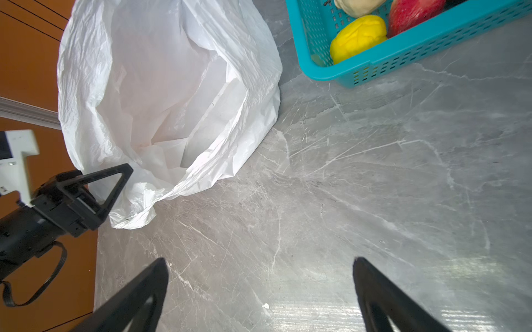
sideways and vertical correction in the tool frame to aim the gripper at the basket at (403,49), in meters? Right: 0.125 m and up: 0.096 m.
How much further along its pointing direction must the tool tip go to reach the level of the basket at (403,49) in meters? Approx. 0.120 m.
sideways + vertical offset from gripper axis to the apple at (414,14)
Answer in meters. Right: 0.171 m and up: 0.129 m.
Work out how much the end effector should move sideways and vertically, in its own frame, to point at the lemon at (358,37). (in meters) Right: 0.118 m and up: 0.110 m.
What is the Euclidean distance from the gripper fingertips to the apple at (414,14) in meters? Approx. 0.283 m.
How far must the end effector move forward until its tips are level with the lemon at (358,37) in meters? Approx. 0.193 m.
